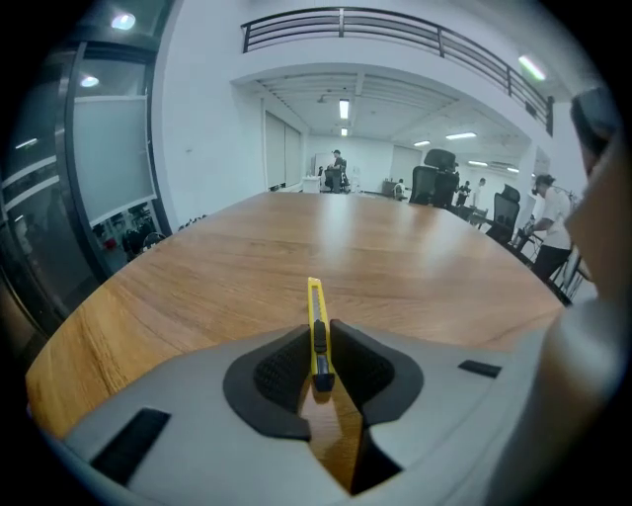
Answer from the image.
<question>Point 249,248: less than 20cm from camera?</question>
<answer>no</answer>
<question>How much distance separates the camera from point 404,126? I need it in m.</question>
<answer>3.304m</answer>
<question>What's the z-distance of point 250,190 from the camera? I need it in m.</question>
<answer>2.608m</answer>
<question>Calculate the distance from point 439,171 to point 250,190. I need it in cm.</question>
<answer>291.0cm</answer>
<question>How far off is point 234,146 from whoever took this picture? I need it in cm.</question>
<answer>191.7cm</answer>
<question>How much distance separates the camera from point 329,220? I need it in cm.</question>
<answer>37.1cm</answer>
